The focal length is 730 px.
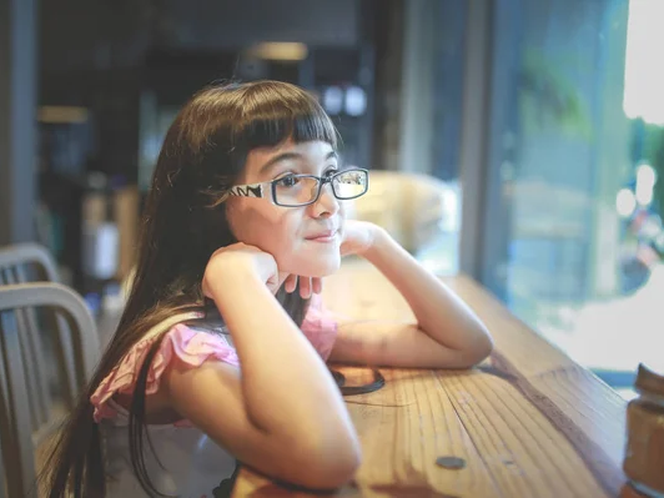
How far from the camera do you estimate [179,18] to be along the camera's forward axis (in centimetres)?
521

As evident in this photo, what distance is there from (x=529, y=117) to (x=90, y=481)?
73.8 inches

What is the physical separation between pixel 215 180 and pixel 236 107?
9cm

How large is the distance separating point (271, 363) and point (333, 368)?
1.28 ft

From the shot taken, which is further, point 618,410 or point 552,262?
point 552,262

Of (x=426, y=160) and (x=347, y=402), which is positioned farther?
(x=426, y=160)

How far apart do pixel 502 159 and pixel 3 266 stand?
152 centimetres

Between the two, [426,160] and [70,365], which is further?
[426,160]

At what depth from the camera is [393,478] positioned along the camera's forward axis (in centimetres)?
66

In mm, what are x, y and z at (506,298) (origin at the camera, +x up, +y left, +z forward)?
(-165, -574, 2399)

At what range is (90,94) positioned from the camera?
5.37 metres

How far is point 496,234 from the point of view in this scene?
7.81ft

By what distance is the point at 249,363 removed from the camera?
0.70 m

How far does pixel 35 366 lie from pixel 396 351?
2.81 ft

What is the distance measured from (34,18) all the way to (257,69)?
2337 mm

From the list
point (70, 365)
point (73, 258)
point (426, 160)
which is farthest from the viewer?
point (73, 258)

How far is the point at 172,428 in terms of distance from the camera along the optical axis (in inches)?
34.5

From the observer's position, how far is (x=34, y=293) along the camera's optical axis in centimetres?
116

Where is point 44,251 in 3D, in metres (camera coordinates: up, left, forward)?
(-0.01, 0.68, 1.74)

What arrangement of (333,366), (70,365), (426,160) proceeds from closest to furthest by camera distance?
(333,366) → (70,365) → (426,160)

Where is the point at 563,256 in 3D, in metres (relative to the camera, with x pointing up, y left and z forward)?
(-0.02, -0.73, 2.29)

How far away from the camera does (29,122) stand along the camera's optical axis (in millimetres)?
2705

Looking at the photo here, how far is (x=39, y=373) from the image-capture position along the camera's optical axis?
155cm
